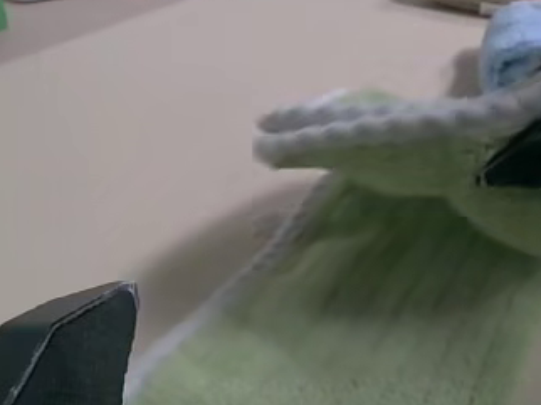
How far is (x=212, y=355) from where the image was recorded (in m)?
0.232

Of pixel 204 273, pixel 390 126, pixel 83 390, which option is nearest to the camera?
pixel 83 390

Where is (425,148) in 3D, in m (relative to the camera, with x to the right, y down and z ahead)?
(0.050, -0.017, 0.212)

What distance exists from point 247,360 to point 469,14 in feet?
1.698

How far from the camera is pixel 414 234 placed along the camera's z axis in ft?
0.952

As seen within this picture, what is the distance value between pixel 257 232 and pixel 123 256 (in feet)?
0.201

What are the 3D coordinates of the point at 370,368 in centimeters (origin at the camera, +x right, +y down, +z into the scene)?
(3.5, 5.8, 22.3)

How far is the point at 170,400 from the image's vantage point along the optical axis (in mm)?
215

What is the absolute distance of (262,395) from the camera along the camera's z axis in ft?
0.700

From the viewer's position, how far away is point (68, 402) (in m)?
0.076

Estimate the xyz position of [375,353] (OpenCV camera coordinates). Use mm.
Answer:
(38, 54, 230)

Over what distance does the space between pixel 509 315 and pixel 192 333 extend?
0.123 metres

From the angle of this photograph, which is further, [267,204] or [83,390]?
[267,204]

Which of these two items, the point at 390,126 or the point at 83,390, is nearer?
the point at 83,390

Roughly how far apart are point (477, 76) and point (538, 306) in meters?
0.274

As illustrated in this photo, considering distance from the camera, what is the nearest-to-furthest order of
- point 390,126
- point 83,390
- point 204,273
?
point 83,390
point 390,126
point 204,273

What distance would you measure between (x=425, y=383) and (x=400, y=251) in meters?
0.073

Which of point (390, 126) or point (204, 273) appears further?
point (204, 273)

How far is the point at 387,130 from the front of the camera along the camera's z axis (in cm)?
21.1

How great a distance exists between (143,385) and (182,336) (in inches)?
1.05

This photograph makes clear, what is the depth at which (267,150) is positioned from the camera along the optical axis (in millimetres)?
229

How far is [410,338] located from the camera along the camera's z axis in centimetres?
23.7

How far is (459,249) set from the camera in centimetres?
28.2
